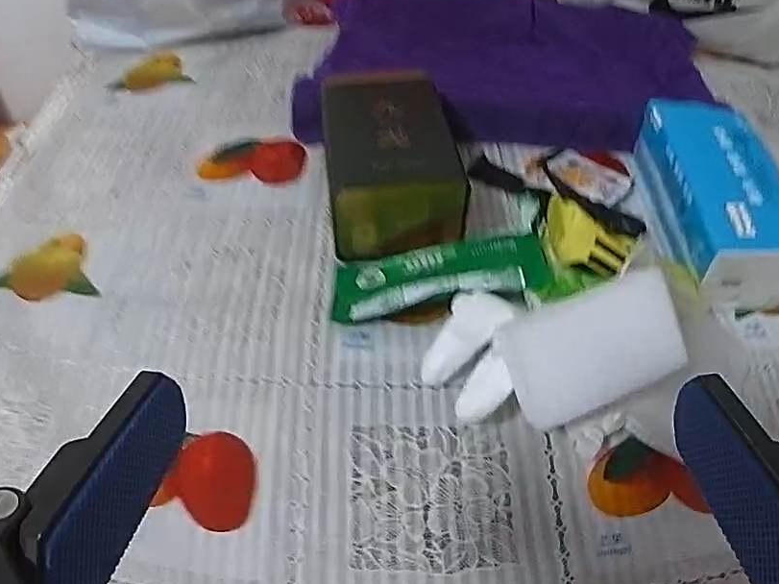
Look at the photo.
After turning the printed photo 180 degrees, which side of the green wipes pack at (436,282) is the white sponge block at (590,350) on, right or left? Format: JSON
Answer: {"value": "left"}
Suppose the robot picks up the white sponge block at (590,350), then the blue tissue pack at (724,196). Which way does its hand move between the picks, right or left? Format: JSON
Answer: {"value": "right"}
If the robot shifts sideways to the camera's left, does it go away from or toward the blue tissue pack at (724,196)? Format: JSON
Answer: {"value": "away from"}
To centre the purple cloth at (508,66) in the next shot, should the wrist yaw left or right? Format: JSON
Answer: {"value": "right"}
